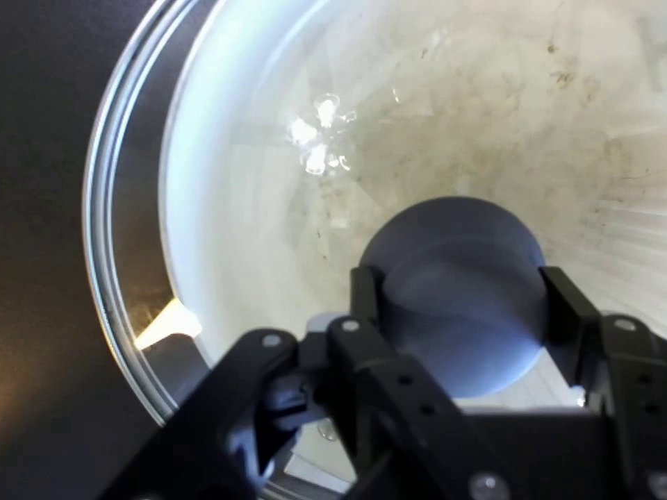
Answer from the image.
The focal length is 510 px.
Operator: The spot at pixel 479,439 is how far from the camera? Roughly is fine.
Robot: 8 cm
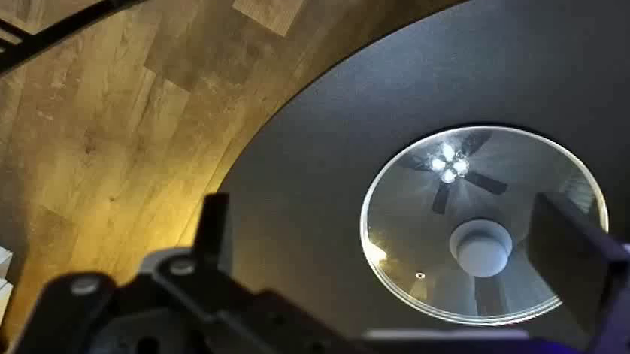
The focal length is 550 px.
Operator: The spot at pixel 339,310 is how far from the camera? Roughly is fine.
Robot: 75 cm
